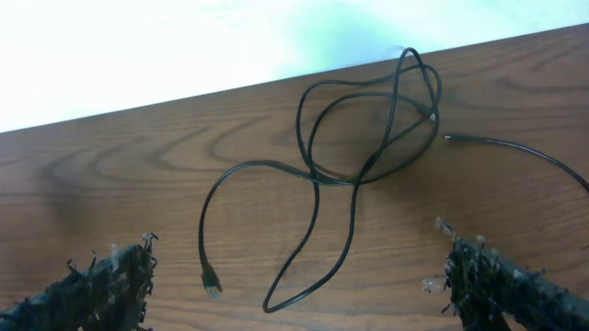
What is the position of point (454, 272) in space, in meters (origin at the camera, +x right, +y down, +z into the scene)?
(0.050, 0.034, 0.092)

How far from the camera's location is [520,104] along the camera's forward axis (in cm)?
37.1

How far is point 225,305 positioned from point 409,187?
0.26 metres

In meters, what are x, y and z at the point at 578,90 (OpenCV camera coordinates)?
(0.351, -0.090, 0.363)

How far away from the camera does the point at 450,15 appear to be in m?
0.37

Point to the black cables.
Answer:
(369, 138)

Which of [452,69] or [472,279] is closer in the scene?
[472,279]

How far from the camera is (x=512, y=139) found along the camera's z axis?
13.99 inches

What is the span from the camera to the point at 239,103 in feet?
1.52

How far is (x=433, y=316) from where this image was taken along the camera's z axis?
0.985 ft

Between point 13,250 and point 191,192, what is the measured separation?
28.9 centimetres

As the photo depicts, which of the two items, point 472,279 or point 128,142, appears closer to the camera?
point 472,279

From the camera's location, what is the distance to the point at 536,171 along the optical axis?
1.100ft

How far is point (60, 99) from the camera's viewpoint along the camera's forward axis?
0.48 m

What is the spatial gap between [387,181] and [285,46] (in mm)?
225

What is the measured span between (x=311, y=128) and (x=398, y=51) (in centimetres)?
16.8

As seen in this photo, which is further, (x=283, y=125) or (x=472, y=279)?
(x=283, y=125)

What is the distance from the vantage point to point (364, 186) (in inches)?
14.57
